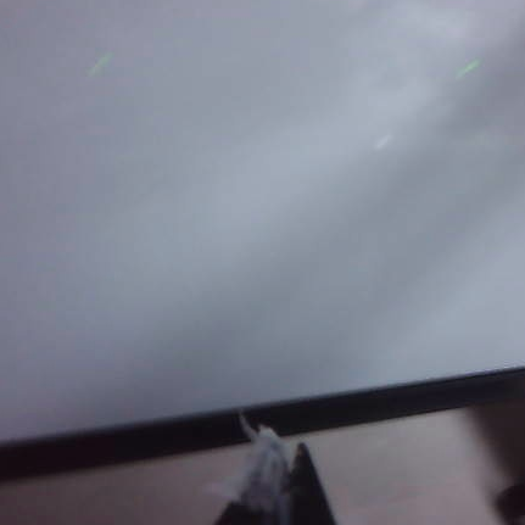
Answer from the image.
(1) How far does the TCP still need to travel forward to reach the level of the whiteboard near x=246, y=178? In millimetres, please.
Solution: 284 millimetres.
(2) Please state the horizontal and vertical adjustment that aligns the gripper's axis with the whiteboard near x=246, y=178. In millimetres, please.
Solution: Left: 56 millimetres, down: 63 millimetres.
